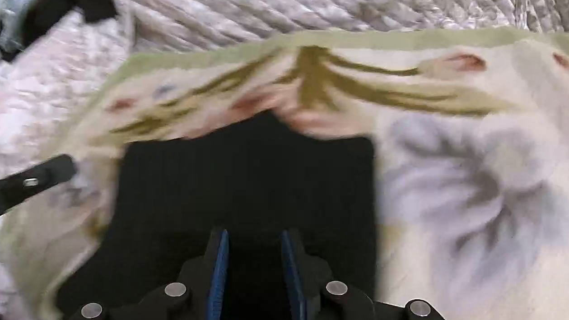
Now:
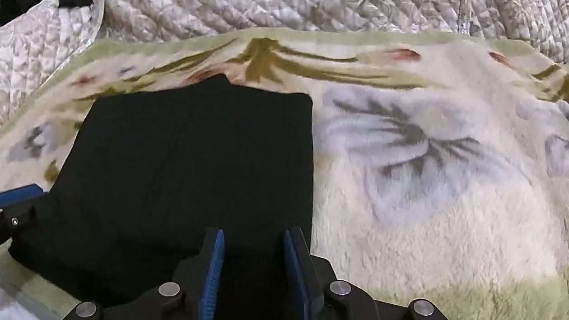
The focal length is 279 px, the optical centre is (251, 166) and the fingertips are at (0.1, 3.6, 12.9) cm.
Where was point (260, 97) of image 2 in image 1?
[316, 145]
